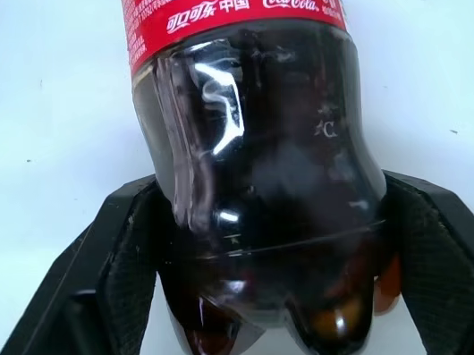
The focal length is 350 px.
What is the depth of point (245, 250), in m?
0.069
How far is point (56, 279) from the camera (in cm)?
6.1
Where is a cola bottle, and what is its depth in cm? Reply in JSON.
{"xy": [242, 53], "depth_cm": 7.0}
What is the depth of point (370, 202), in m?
0.075
